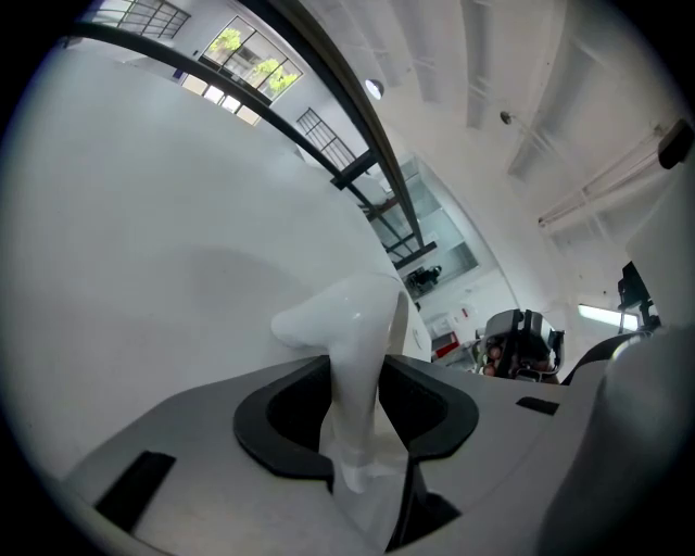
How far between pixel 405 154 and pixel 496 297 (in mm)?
5260

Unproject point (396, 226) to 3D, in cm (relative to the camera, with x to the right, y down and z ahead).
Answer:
(157.0, -175.7, 533.1)

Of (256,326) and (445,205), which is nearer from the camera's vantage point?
(256,326)

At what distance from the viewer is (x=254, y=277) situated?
0.553ft

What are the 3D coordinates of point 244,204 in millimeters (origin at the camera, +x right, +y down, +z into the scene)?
(-155, -108, 205)

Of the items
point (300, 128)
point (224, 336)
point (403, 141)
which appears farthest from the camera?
point (300, 128)

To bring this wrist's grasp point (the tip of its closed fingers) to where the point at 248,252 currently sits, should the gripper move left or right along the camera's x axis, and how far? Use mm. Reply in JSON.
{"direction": "left", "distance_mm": 129}

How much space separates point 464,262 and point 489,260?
1.12 metres

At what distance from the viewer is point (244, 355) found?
0.12 m

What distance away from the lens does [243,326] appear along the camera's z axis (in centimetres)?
13.3

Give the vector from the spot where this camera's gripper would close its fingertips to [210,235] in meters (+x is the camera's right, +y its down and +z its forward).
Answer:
(-0.161, -0.100, 0.034)

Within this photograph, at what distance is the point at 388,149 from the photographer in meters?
0.66

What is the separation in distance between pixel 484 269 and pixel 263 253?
7195 mm

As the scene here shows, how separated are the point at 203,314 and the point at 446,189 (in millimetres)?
5316

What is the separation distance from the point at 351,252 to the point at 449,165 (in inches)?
210.32

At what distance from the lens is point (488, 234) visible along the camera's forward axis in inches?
134.05

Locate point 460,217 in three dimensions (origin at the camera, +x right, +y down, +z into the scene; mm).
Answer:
(3978, -2183, 5097)

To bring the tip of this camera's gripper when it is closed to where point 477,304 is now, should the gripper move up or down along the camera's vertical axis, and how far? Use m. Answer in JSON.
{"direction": "down", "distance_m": 0.662}

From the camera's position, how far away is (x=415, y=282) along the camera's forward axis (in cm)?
718.7

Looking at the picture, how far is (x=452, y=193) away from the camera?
3.78 m

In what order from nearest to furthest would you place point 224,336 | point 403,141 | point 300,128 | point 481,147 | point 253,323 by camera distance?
1. point 224,336
2. point 253,323
3. point 481,147
4. point 403,141
5. point 300,128

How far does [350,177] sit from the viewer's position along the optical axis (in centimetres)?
77.6

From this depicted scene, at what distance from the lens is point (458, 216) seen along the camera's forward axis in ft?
16.91

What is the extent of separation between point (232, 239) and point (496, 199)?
5398 mm

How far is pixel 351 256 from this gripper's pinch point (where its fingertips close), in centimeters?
32.3

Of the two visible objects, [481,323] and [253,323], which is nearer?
[253,323]

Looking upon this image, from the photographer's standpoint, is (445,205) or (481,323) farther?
(445,205)
